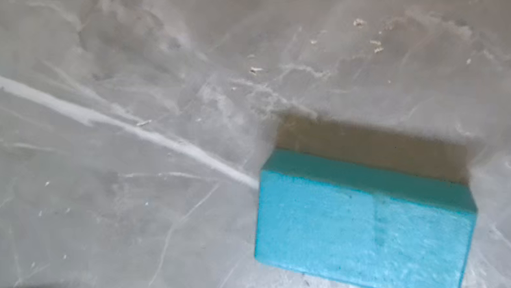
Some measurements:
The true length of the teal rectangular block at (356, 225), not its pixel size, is 2 inches.
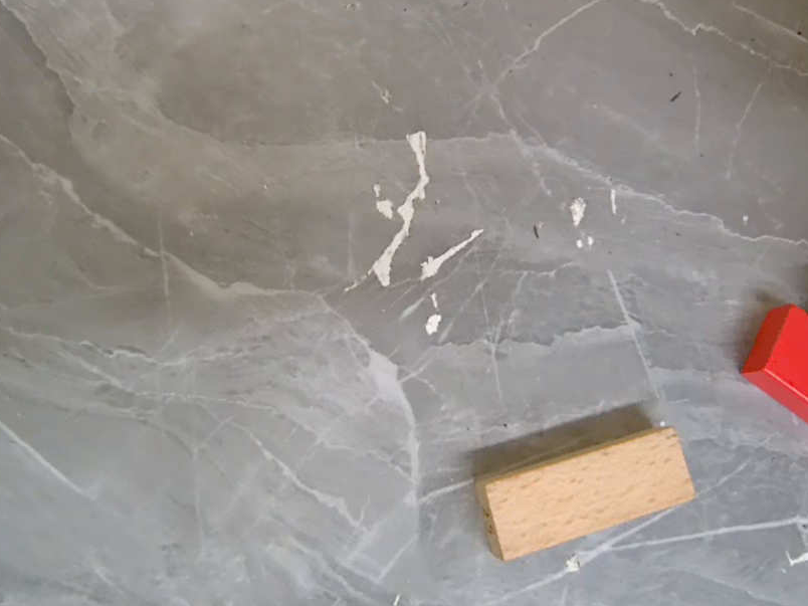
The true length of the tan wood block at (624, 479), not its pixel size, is 3 inches.
